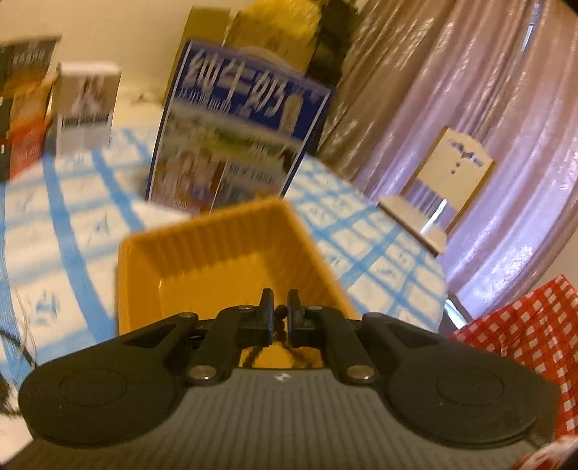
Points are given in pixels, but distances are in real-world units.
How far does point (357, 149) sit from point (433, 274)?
1267mm

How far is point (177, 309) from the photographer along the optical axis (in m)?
0.294

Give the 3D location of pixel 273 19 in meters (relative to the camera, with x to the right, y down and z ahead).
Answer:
(-0.035, -0.935, 0.931)

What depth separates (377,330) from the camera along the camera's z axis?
7.9 cm

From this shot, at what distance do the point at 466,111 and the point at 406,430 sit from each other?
1711mm

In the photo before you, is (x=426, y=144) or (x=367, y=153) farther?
(x=367, y=153)

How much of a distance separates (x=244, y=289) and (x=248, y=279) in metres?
0.016

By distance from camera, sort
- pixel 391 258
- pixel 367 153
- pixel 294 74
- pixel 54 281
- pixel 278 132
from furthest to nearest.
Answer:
pixel 367 153 > pixel 391 258 > pixel 278 132 > pixel 294 74 > pixel 54 281

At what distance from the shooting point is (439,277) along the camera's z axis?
0.650 metres

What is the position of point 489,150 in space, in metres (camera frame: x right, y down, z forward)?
(1.171, -0.442, 1.130)

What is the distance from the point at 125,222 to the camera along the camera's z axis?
14.29 inches

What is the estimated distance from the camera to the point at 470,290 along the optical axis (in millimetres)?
1362

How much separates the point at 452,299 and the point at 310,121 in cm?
164.8

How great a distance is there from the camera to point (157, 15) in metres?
0.742

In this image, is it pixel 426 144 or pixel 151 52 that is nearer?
pixel 151 52

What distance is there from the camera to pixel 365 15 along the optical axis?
1.390 m

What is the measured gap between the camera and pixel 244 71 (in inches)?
12.60

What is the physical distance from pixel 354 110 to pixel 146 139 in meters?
1.431

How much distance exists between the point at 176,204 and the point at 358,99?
1.568 metres

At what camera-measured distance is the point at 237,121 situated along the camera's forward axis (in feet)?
1.189

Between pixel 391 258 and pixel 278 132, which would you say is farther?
pixel 391 258

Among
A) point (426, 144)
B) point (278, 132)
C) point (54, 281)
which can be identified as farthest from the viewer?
point (426, 144)

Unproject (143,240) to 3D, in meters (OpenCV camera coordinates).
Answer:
(-0.162, 0.014, 0.286)
